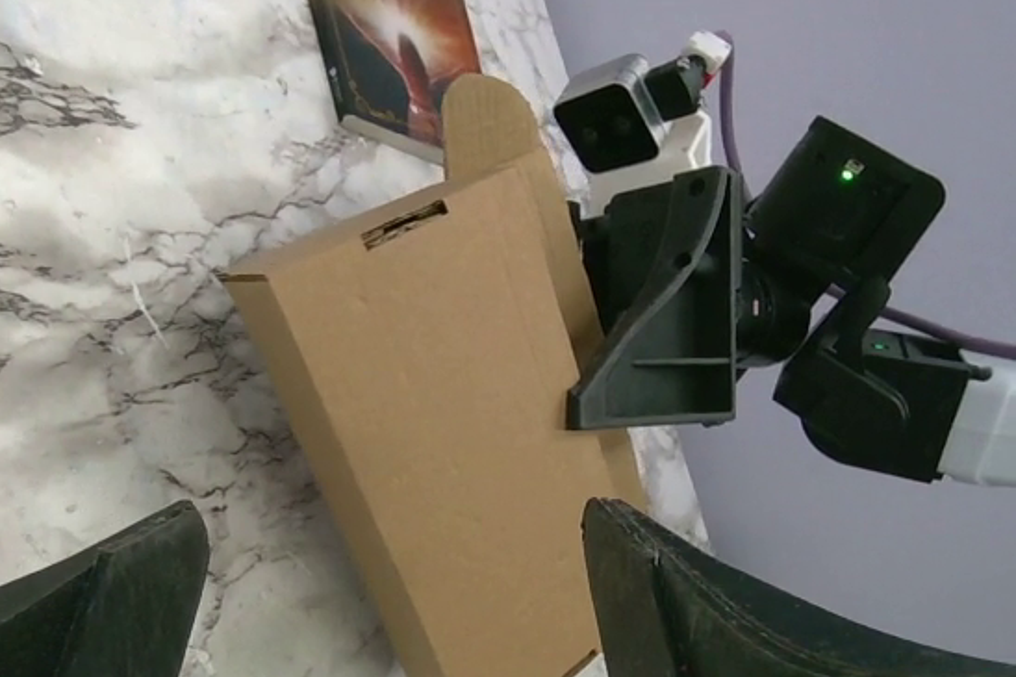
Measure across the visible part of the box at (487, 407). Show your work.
Actual span ≈ 9.6 cm
Edges: (321, 483), (578, 366)
Span in pixels = sqrt((578 - 321)^2 + (483 - 366)^2) = 282 px
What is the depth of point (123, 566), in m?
0.107
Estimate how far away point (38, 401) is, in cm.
21.6
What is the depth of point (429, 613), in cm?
23.6
